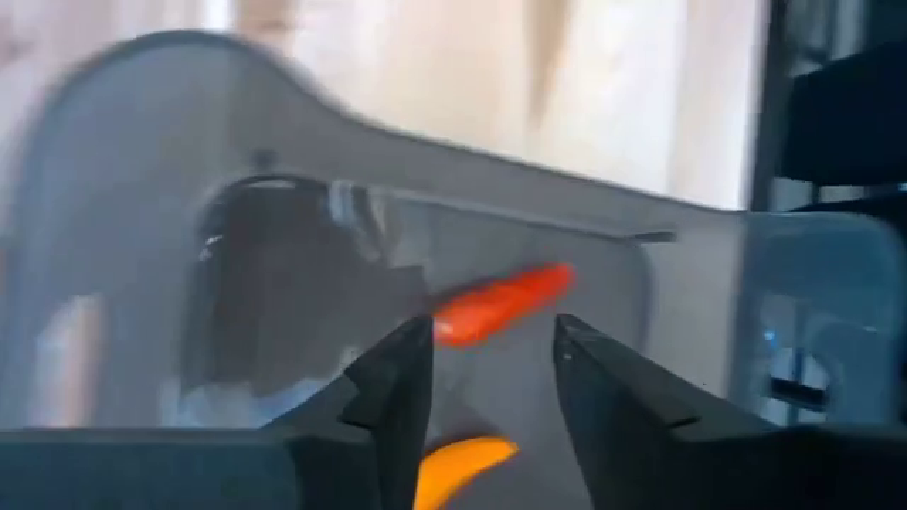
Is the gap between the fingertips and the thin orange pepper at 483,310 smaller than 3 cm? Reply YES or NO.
NO
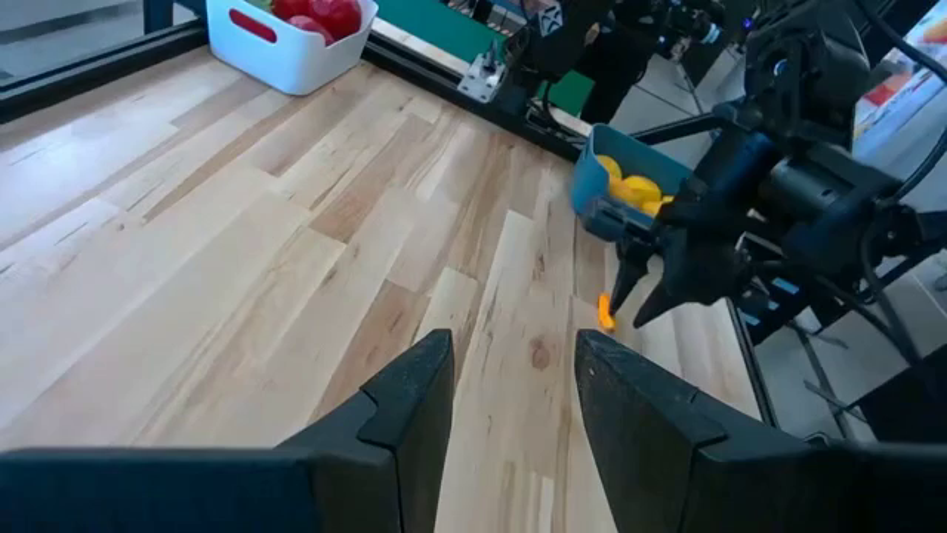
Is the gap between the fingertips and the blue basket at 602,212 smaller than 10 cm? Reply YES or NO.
NO
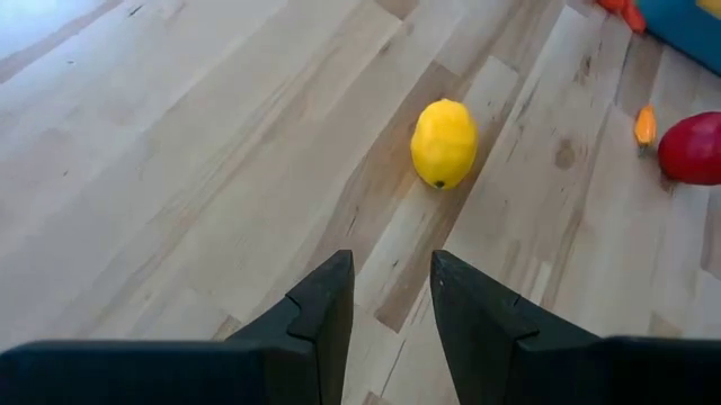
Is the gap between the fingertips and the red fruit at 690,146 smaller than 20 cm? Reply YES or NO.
NO
